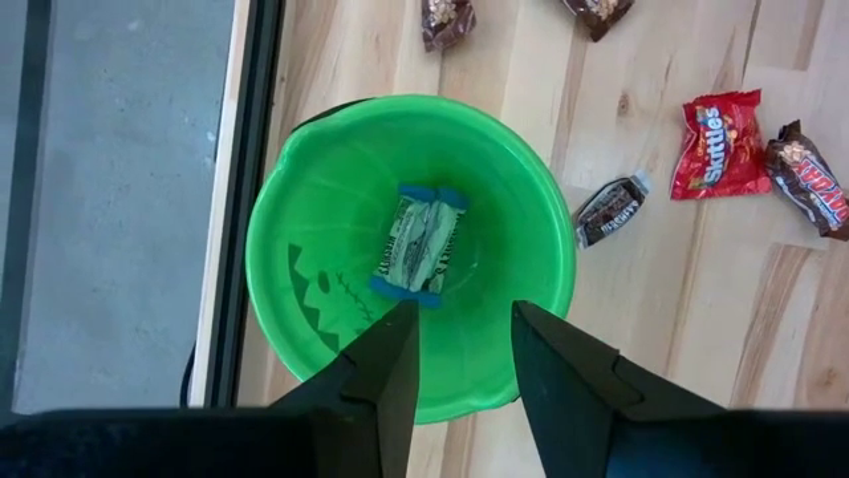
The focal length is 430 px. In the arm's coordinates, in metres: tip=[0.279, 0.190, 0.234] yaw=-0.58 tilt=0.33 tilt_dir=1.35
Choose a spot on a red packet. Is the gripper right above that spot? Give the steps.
Red packet: pixel (720, 170)
Going straight down, the gripper lands at: (477, 257)
Error right in the picture ≈ 0.181 m
Error up in the picture ≈ 0.066 m
Picture right, in the arm's axes = (cos(yaw), sin(yaw)) = (cos(-0.58), sin(-0.58)) = (0.836, -0.548)
Picture up, in the arm's axes = (-sin(yaw), cos(yaw)) = (0.548, 0.836)
Move = error right × picture right + error up × picture up = 0.181 × (0.836, -0.548) + 0.066 × (0.548, 0.836) = (0.187, -0.044) m
New position = tip + move = (0.279, 0.190) + (0.187, -0.044) = (0.466, 0.146) m
Length of the move = √(0.187² + (-0.044)²) = 0.192 m
Lined up (within 0.02 m)? 0.192 ≥ 0.02, so no
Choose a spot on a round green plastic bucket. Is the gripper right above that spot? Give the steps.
Round green plastic bucket: pixel (395, 140)
Going straight down, the gripper lands at: (477, 257)
Error right in the picture ≈ -0.046 m
Error up in the picture ≈ 0.074 m
Picture right, in the arm's axes = (cos(yaw), sin(yaw)) = (cos(-0.58), sin(-0.58)) = (0.836, -0.548)
Picture up, in the arm's axes = (-sin(yaw), cos(yaw)) = (0.548, 0.836)
Move = error right × picture right + error up × picture up = -0.046 × (0.836, -0.548) + 0.074 × (0.548, 0.836) = (0.002, 0.087) m
New position = tip + move = (0.279, 0.190) + (0.002, 0.087) = (0.281, 0.277) m
Length of the move = √(0.002² + 0.087²) = 0.087 m
Lined up (within 0.02 m)? 0.087 ≥ 0.02, so no
